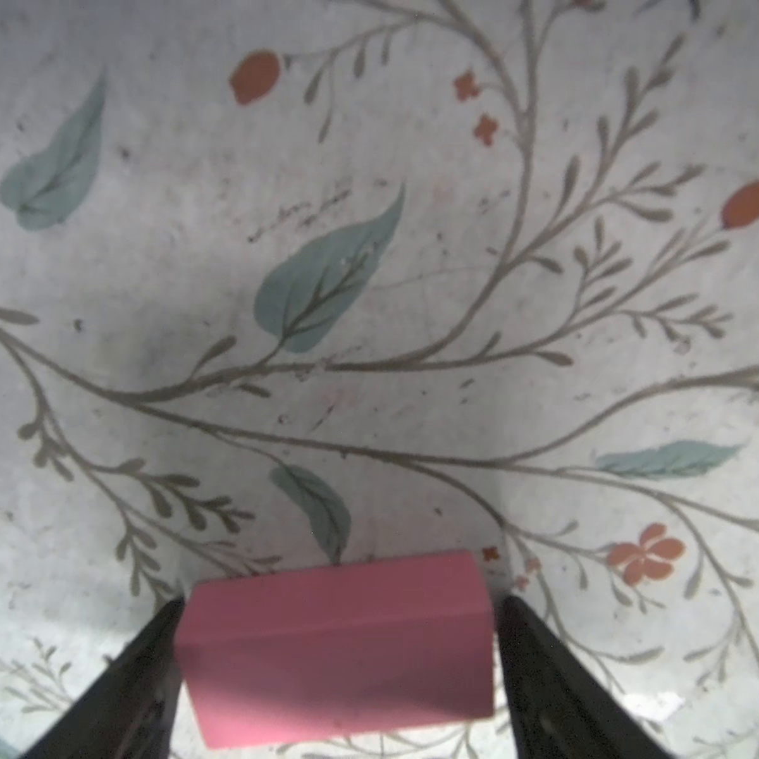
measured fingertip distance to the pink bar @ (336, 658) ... 0.5 inches
